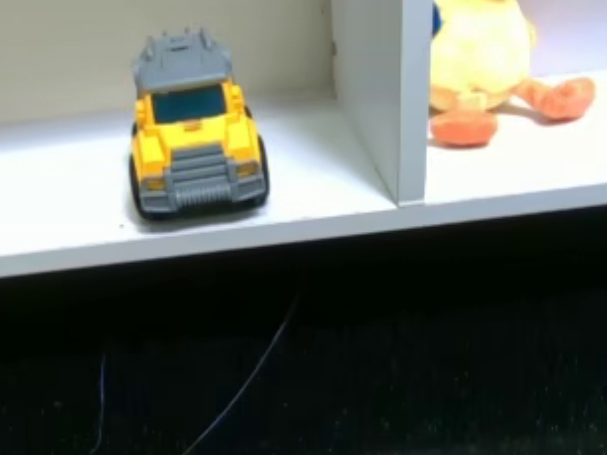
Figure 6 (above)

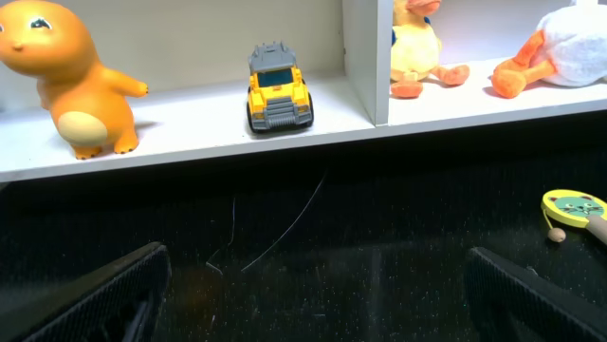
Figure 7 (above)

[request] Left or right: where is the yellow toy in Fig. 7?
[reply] left
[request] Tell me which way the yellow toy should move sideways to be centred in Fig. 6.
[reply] left
